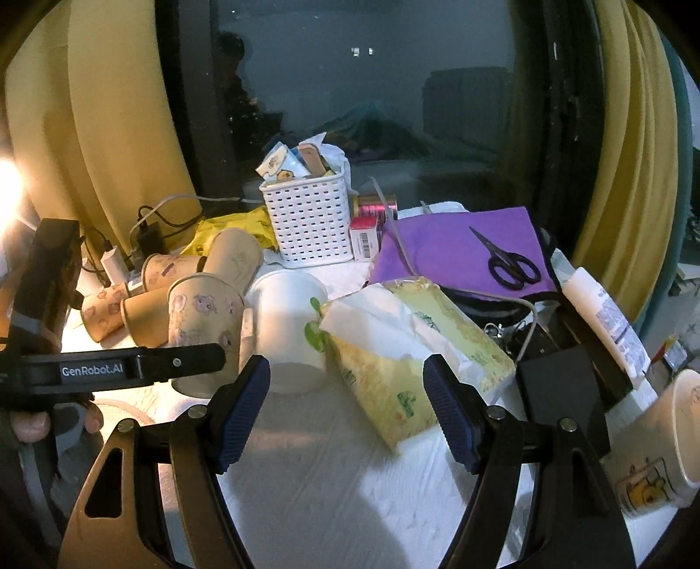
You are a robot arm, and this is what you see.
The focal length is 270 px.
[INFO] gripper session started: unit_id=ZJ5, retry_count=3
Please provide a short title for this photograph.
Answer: Cluttered Table by a Dark Window
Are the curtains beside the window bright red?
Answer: No, they are yellow.
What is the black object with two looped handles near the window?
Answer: It is a pair of scissors.
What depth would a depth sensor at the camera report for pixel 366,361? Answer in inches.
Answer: approx. 6.3 inches
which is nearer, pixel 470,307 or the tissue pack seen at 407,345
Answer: the tissue pack seen at 407,345
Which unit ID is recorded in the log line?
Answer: The recorded unit ID is ZJ5.
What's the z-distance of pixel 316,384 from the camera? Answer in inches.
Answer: approx. 8.0 inches
